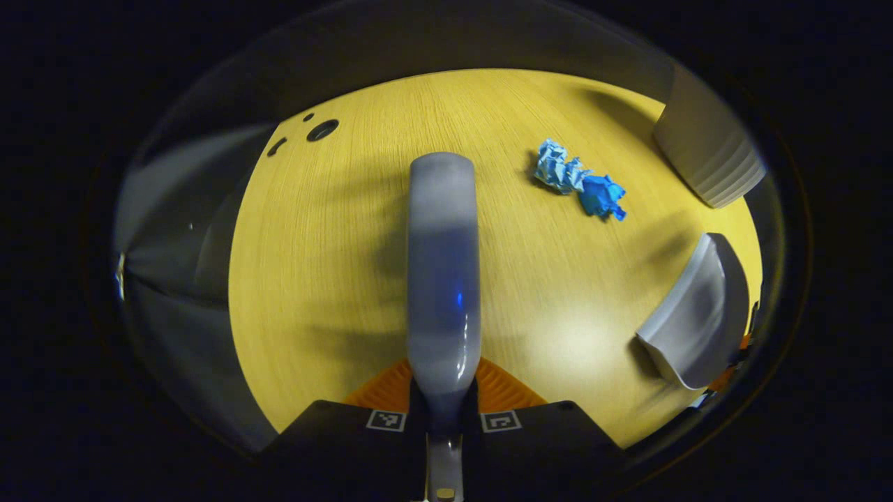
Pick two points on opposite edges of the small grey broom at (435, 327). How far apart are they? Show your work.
Actual size ~ 3.7 cm
Edges: (408, 327), (480, 327)
Size in the image = 480 - 408 = 72 px
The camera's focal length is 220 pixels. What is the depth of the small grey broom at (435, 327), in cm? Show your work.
Distance = focal length * actual size / size in the image = 220 * 3.7 / 72 = 11.3 cm
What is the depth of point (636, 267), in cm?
15.9
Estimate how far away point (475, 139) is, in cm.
20.2
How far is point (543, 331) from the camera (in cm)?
15.4
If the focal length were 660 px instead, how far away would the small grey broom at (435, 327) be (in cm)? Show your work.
Distance = focal length * actual size / size in the image = 660 * 3.7 / 72 = 33.9 cm
